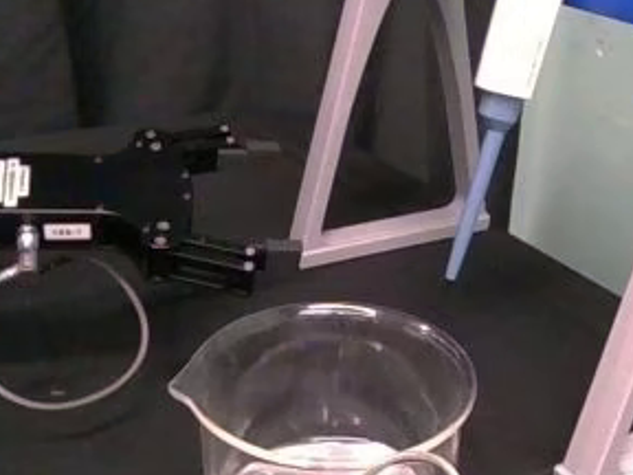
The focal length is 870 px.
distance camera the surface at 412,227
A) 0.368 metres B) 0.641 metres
B
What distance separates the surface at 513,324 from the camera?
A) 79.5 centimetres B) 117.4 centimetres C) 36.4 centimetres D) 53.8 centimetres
D
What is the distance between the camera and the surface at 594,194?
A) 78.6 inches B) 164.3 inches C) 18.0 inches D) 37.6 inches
D
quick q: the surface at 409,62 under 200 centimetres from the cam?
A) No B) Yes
B
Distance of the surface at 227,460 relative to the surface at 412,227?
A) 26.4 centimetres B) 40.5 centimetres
B
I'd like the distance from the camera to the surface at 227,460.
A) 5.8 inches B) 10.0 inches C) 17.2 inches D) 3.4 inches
B
